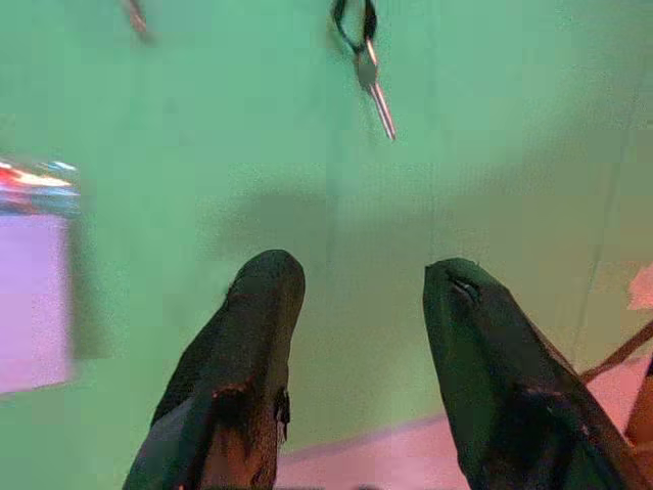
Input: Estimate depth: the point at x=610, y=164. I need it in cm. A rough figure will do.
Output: The camera is 25 cm from the point at x=610, y=164.
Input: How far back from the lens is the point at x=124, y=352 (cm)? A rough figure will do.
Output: Roughly 23 cm from the viewpoint.
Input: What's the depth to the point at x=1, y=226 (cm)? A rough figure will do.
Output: 17 cm or so.
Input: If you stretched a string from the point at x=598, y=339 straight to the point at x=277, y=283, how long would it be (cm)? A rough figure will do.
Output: 34 cm or so.
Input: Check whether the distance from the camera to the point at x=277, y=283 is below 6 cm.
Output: no
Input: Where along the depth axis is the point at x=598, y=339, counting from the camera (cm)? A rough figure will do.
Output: Looks like 33 cm.
